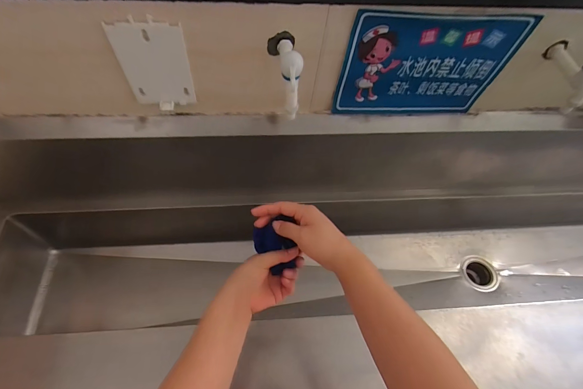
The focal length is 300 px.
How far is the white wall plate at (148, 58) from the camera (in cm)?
51.6
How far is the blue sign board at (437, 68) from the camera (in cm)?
56.5
